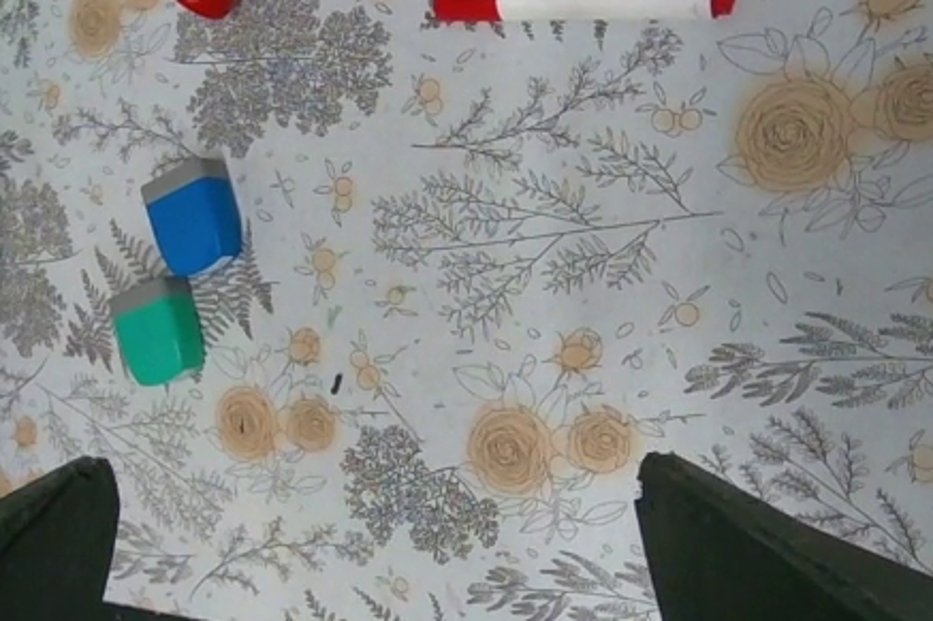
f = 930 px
Report the depth value at the blue block at (193, 205). Report lengths in mm.
Approx. 457 mm
Looking at the picture, what's the actual width of the blue block at (193, 205) in mm?
Approx. 44 mm
I'm about to grab the green-and-grey block at (154, 310). How wide is it in mm?
Approx. 47 mm
